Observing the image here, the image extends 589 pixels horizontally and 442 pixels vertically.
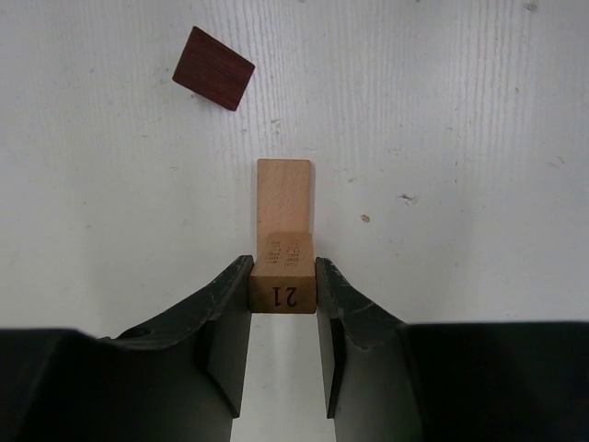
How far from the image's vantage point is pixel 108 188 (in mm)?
226

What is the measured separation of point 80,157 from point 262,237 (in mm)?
127

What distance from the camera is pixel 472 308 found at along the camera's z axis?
222 mm

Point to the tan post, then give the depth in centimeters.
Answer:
[283, 203], 20.6 centimeters

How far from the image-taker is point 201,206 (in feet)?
0.73

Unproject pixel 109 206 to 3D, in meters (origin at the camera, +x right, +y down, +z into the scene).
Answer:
(-0.120, -0.012, 0.228)

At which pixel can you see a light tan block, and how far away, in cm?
(283, 226), 20.8 cm

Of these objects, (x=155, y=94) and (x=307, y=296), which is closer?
(x=307, y=296)

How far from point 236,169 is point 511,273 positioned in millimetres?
178

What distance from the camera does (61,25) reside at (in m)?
0.21

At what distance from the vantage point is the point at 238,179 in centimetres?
21.9

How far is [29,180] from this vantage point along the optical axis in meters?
0.23

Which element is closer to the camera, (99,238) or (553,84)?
(553,84)

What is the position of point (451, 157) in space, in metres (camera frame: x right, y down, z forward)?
(0.089, -0.040, 0.208)

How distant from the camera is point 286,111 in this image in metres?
0.21

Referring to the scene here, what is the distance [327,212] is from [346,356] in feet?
0.50

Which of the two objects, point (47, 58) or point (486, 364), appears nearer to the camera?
point (486, 364)

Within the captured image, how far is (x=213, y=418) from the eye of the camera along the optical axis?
0.09m

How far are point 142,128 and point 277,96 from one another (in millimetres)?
85
